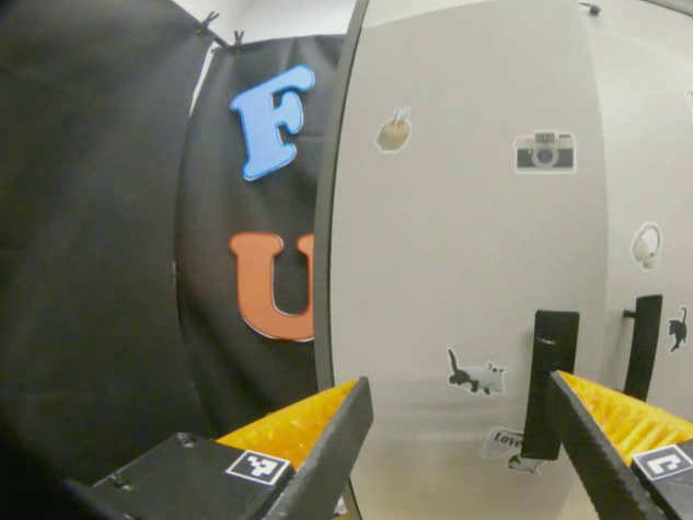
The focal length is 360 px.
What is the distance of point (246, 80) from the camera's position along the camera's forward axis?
3.089ft

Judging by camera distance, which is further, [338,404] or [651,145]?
[651,145]

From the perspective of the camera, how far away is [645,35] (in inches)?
9.44

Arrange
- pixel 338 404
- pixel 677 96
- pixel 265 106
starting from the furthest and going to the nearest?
pixel 265 106, pixel 677 96, pixel 338 404

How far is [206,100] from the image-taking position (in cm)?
94.1

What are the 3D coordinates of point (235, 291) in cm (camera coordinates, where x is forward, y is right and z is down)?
(97.5, -32.4, 10.5)

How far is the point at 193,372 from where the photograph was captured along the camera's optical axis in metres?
1.001

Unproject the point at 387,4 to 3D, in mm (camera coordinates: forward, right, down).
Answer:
(329, 18, -357)

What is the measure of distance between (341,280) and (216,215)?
733mm

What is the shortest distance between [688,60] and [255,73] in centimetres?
109.6

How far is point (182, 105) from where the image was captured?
865 mm

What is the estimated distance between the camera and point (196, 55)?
0.847m

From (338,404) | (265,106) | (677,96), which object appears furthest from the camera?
(265,106)

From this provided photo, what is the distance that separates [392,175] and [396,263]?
3.75 inches

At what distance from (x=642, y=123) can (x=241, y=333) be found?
1.052 m

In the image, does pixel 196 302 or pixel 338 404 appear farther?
pixel 196 302

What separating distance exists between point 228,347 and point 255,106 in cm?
79.0

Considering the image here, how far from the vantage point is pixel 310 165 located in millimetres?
920

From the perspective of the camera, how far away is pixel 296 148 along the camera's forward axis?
3.034ft

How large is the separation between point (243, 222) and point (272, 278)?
19.0 centimetres

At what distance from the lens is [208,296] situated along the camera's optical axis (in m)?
0.980

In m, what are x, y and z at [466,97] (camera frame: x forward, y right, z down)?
(0.286, 0.106, -0.176)

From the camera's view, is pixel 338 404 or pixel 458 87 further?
pixel 458 87
